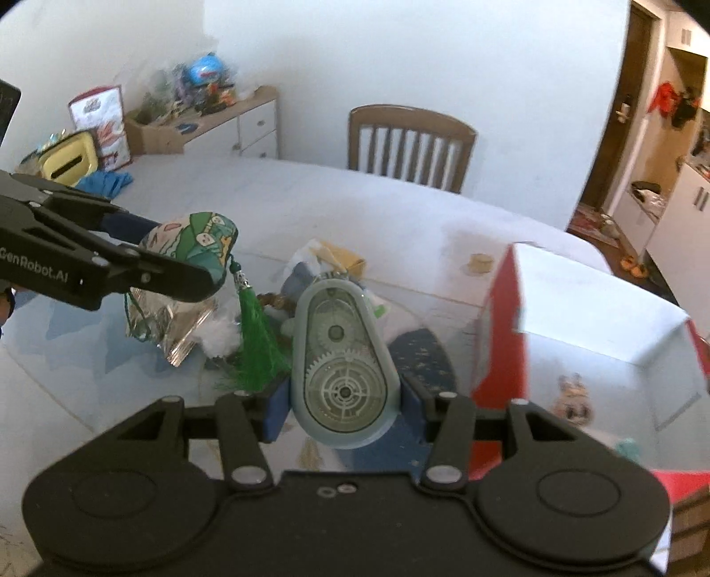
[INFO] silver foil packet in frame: true
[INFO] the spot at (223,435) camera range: 71 millimeters
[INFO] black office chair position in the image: black office chair not visible
